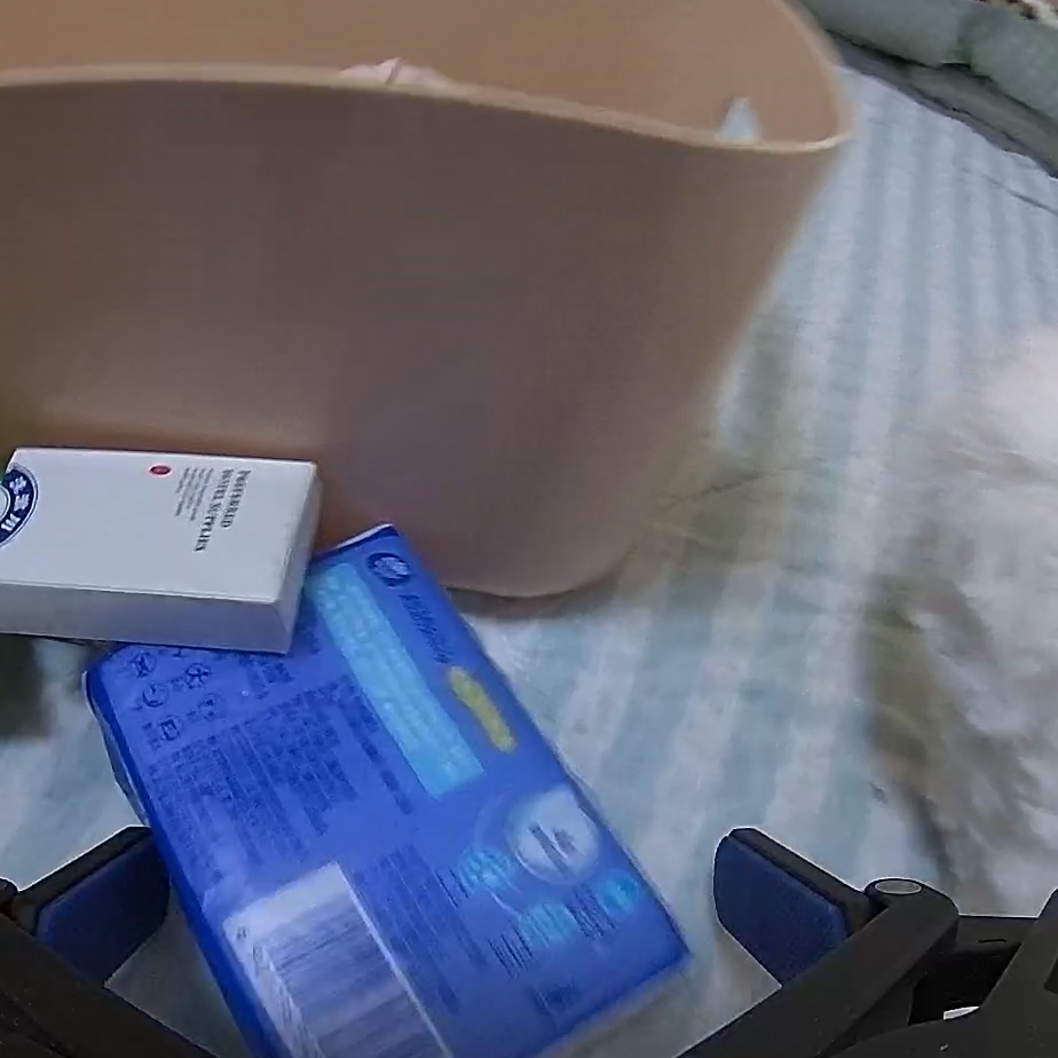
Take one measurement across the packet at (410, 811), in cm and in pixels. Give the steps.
Actual span ≈ 6.4 cm
Opposite edges: (186, 920), (551, 744)
Span in the image = √((551 − 186)² + (920 − 744)²) = 405 px
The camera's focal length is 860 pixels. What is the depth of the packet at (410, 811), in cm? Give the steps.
Distance from the camera = focal length × actual span ÷ span in the image = 860 × 6.4 ÷ 405 = 13.6 cm
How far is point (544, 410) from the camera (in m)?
0.132
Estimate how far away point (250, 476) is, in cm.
14.1
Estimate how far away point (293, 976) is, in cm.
11.6
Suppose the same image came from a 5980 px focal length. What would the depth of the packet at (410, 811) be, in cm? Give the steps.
Distance from the camera = focal length × actual span ÷ span in the image = 5980 × 6.4 ÷ 405 = 94.5 cm
